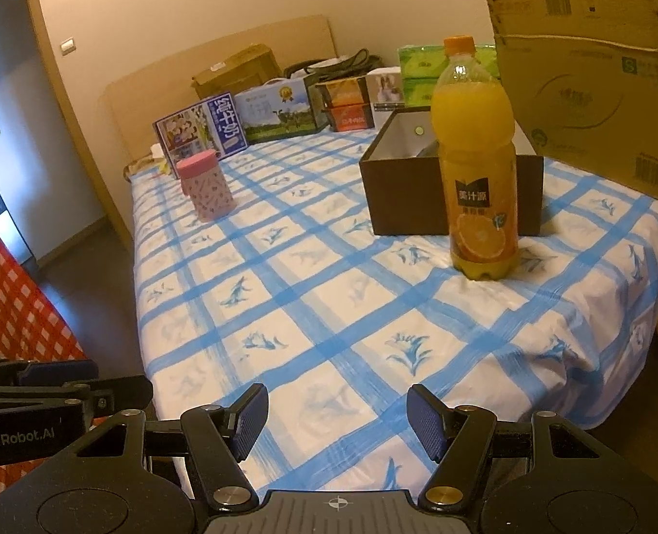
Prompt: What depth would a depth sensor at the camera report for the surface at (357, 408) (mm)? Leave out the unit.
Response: 301

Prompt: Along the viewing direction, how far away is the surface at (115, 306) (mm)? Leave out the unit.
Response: 1687

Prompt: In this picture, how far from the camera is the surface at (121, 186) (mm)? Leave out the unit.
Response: 1779

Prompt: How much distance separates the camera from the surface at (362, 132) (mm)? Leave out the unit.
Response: 1053

